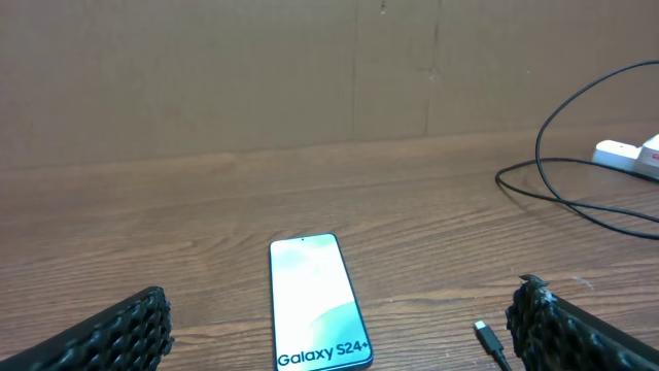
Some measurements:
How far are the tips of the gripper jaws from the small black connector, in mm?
239 millimeters

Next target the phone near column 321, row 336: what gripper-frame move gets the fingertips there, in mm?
left by 6 millimeters / down by 160 millimeters / forward by 122 millimeters

